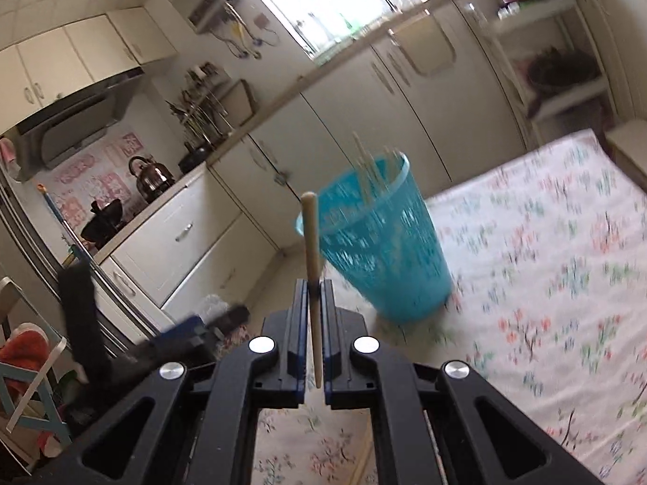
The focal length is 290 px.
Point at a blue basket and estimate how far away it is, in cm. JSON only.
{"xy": [383, 246], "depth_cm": 25.3}
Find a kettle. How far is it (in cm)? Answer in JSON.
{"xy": [154, 178], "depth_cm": 153.1}
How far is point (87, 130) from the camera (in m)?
1.37
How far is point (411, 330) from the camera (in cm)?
29.5
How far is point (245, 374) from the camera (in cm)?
6.7
